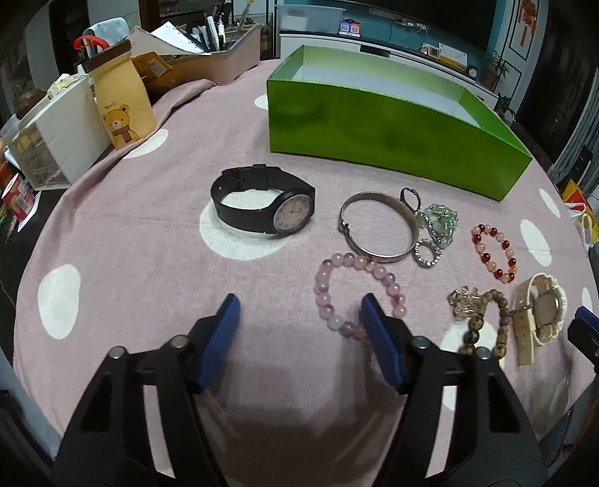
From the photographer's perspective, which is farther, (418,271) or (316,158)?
(316,158)

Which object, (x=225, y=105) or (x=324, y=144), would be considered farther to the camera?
(x=225, y=105)

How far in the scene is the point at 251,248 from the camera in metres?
0.15

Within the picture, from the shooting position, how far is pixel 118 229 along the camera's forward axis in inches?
5.88

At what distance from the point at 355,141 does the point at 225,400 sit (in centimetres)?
20.9

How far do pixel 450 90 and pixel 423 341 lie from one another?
0.39 m

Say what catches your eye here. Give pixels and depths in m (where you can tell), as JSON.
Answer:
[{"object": "small dark ring", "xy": [410, 196]}, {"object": "sparkly ring", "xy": [427, 253]}, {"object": "pink bead bracelet", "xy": [326, 298]}, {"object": "paper bag", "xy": [122, 112], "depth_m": 0.179}]

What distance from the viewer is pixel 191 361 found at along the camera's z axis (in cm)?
6.8

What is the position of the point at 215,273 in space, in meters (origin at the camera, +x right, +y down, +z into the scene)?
(-0.053, 0.023, 0.137)

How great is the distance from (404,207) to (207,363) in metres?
0.17

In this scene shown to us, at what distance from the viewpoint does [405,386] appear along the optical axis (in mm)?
60

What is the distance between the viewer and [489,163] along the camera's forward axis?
160 mm

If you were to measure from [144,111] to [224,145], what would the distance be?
13.9 centimetres

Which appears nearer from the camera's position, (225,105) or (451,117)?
(451,117)

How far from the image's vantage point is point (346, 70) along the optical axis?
27.8 cm

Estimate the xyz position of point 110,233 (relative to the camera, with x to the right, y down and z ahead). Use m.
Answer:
(-0.161, -0.004, 0.147)

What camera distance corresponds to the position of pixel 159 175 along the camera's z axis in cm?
18.5

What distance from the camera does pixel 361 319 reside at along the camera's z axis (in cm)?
12.5
